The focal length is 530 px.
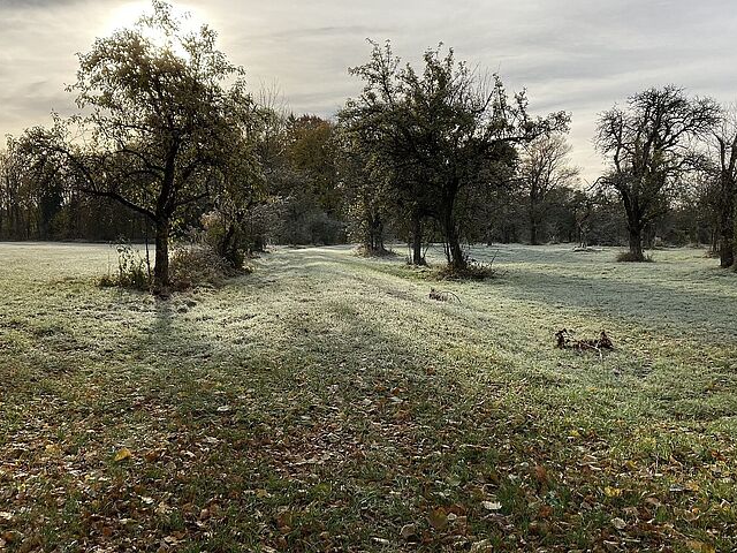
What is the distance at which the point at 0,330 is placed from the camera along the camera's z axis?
29.2ft

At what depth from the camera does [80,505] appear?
4.29 m

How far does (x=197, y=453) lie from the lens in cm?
534

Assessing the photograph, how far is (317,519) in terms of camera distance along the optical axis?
14.2 feet

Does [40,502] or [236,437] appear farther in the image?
[236,437]

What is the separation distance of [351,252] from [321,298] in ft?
81.8

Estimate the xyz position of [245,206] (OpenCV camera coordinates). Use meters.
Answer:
(-5.20, -2.94, 22.36)

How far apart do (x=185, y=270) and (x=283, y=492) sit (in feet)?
47.2

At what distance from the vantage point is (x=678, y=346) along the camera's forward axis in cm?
1070

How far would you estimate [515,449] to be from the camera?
18.7 ft

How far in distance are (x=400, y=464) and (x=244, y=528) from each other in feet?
5.67

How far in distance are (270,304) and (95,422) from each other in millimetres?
7760

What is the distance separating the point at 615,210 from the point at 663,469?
38623 millimetres

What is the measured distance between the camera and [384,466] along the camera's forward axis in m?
5.26

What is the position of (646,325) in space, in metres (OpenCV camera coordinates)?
(6.64, 1.17, 12.89)

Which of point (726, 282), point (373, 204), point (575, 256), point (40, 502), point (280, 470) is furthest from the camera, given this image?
point (575, 256)

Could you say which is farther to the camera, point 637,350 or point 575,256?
point 575,256

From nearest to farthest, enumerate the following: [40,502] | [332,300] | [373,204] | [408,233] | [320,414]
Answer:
[40,502]
[320,414]
[332,300]
[373,204]
[408,233]

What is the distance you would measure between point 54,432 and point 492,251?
1603 inches

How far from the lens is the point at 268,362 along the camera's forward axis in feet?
27.8

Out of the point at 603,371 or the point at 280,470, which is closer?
the point at 280,470

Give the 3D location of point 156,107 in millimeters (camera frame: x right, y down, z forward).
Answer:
(-5928, -4700, 14687)

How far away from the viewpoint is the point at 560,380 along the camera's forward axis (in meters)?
8.21
